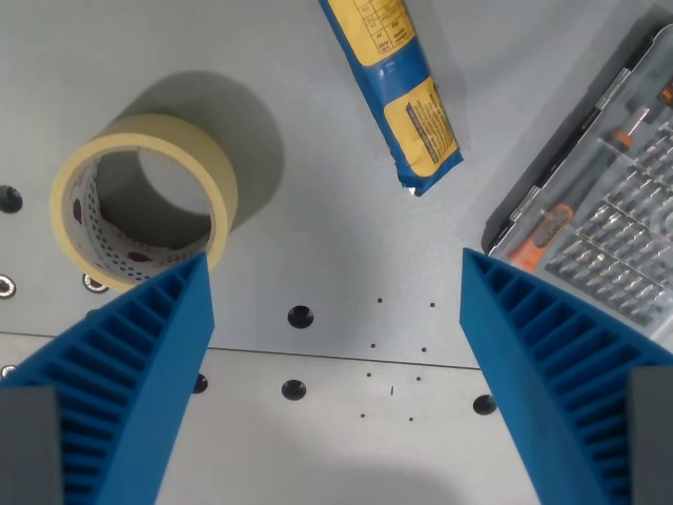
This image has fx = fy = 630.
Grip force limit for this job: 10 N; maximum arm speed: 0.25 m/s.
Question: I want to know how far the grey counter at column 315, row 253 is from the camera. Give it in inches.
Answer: Around 16.1 in

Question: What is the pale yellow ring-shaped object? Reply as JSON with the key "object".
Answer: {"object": "roll of tape"}

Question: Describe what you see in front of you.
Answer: Between my two blue gripper fingers is a grey surface with holes in it, with a roll of tape, a blue and yellow packet and a clear-lidded tool case lying on it.

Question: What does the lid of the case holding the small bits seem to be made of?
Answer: It seems to be made of clear plastic.

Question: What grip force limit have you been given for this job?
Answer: 10 N

